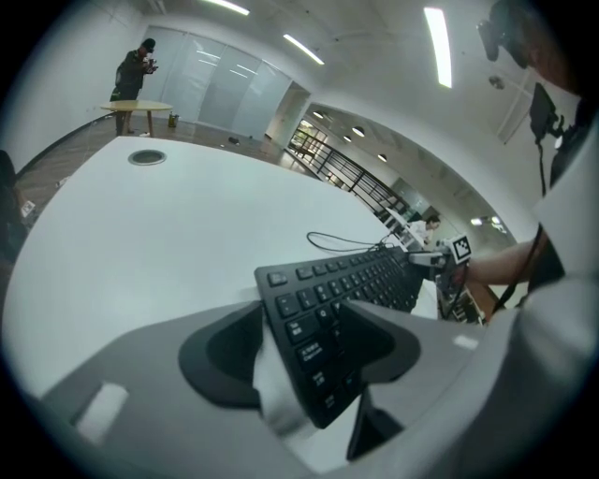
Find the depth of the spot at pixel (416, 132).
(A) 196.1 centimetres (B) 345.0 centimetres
A

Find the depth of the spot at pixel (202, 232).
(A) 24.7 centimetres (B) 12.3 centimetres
B

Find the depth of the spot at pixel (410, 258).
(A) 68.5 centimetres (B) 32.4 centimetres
B

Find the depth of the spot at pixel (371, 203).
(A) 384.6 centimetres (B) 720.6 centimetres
A

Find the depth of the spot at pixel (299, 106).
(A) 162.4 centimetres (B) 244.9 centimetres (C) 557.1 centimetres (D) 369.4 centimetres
D

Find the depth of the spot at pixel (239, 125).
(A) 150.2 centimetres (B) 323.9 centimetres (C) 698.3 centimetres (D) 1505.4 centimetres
B

